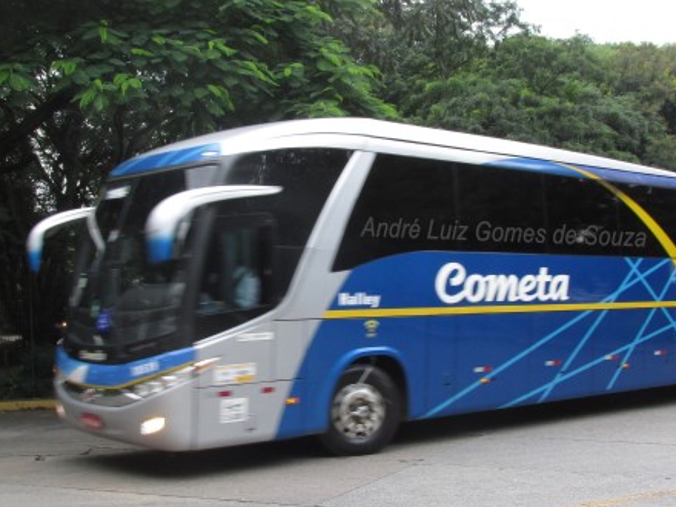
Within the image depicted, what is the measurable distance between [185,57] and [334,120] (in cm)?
281

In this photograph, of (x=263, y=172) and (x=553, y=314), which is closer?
(x=263, y=172)

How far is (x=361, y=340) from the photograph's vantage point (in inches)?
351

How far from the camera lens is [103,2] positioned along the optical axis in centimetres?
1199

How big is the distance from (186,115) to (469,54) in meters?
14.6

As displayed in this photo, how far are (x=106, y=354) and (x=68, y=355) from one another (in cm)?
78

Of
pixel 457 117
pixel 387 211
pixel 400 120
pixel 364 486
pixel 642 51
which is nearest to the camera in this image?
pixel 364 486

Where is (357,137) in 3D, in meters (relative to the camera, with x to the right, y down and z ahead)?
(0.20, -1.21, 9.00)

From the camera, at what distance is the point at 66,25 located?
11954 mm

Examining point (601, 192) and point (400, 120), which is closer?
point (601, 192)

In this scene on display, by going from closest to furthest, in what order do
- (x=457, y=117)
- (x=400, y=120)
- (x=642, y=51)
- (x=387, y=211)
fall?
(x=387, y=211) < (x=400, y=120) < (x=457, y=117) < (x=642, y=51)

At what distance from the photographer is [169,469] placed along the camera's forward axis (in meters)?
8.70

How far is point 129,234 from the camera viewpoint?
855 cm

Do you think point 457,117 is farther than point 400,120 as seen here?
Yes

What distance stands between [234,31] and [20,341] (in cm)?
791

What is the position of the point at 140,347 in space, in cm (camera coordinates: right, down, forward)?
(-176, 85, 791)

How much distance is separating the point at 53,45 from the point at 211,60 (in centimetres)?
204

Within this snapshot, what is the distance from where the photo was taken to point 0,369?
52.4 feet

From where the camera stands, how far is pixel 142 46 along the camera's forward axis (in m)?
11.1

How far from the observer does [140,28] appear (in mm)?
11374

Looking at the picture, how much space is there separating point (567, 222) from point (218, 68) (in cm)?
487

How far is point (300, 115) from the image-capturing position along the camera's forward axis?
11.9 meters

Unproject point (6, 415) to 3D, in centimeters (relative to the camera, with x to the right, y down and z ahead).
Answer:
(-523, 257, 1414)
